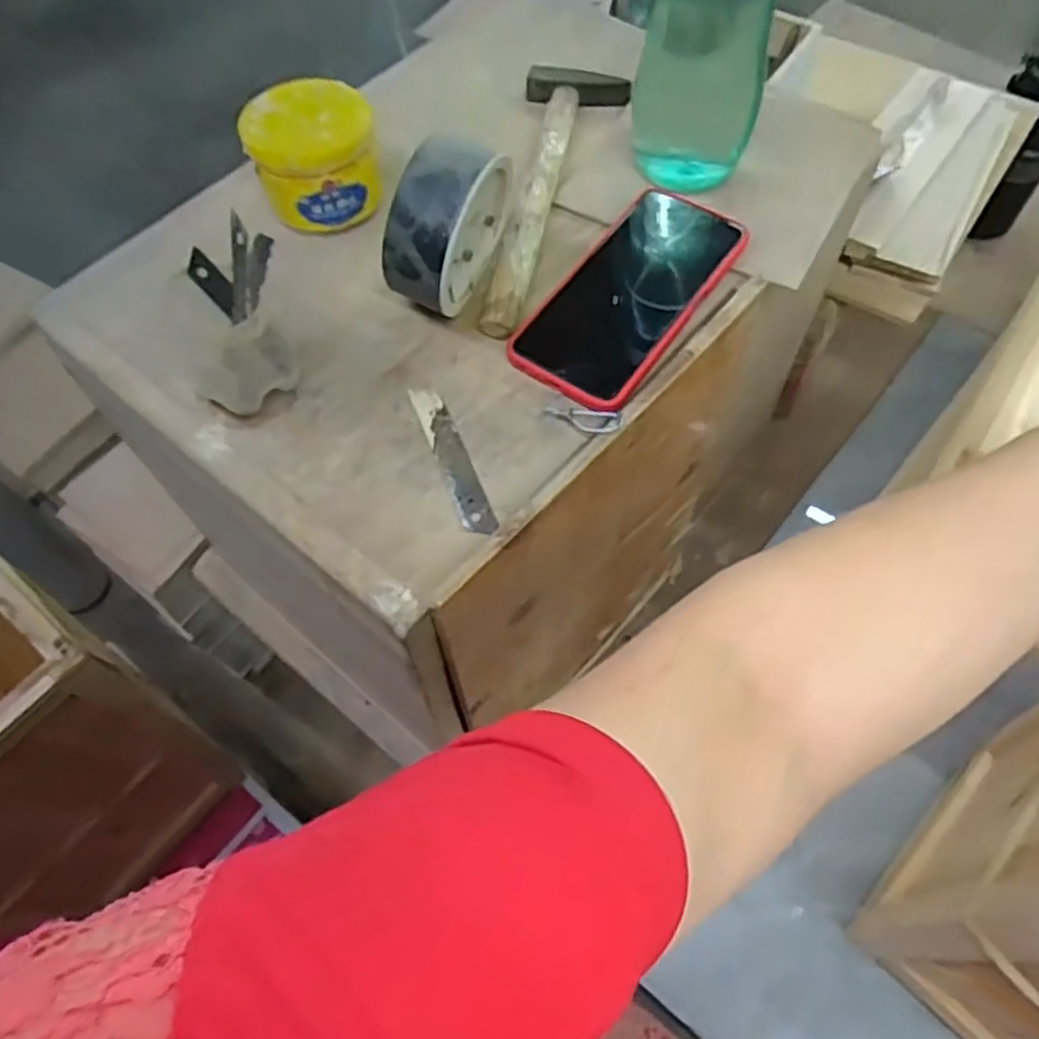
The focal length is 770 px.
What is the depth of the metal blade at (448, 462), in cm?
43.1
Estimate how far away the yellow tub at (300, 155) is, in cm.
50.0
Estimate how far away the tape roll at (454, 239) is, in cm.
44.5
